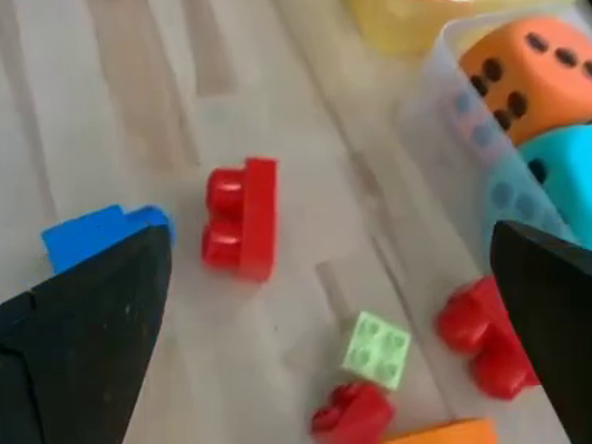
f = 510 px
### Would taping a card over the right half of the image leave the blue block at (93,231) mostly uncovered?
yes

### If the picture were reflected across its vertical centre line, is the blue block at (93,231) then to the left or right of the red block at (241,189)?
right

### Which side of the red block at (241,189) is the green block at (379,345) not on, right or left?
left

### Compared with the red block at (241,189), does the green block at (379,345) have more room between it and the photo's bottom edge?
no

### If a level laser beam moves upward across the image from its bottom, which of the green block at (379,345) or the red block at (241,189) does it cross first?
the green block

